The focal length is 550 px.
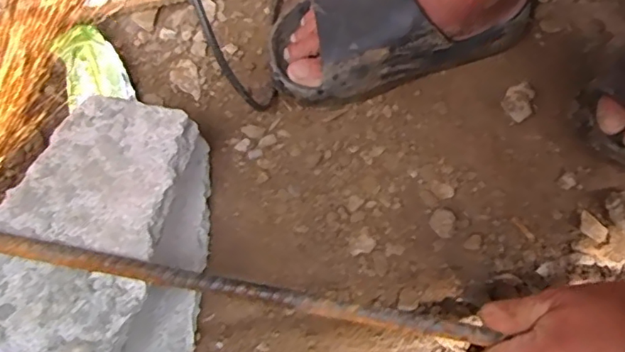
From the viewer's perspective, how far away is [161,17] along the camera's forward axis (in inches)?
21.82

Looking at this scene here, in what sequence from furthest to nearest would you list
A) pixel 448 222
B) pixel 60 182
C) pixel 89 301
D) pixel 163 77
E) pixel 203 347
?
pixel 163 77 > pixel 448 222 > pixel 203 347 > pixel 60 182 > pixel 89 301

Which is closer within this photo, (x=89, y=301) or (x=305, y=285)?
(x=89, y=301)

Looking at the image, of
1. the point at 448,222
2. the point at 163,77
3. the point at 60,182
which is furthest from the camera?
the point at 163,77

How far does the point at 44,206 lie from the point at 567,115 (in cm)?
47.3

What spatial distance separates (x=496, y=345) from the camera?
1.139 ft

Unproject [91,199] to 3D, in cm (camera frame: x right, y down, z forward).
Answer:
(-15.7, 1.6, 38.8)

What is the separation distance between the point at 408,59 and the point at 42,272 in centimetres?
34.8

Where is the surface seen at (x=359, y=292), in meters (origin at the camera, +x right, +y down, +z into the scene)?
(0.039, 0.098, 0.463)

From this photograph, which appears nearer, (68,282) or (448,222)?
(68,282)

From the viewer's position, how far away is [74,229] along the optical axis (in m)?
0.378

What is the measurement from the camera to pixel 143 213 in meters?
0.385

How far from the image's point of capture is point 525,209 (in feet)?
1.663

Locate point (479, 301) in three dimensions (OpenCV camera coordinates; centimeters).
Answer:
(14.0, 10.6, 46.6)

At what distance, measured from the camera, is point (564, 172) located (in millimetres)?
522

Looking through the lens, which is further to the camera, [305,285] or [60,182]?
[305,285]

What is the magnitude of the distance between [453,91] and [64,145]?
358 millimetres

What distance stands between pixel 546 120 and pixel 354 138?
0.625ft

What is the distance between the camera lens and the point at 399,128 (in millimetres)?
530

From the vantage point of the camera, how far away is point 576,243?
49.3 centimetres

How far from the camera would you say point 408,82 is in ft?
1.787

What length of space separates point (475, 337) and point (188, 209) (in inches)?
9.60

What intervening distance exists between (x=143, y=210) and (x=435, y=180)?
0.266m
